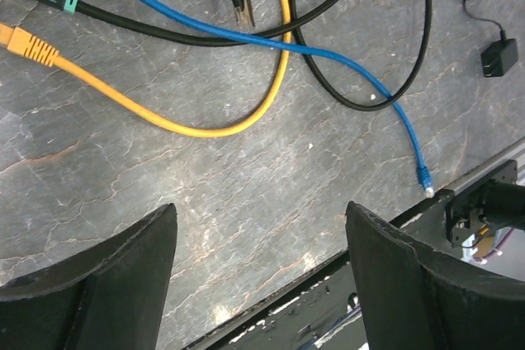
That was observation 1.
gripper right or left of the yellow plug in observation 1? right
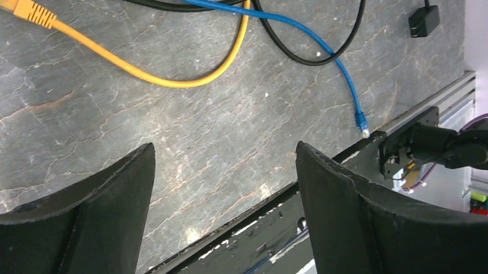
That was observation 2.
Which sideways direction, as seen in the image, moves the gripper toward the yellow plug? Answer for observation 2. left
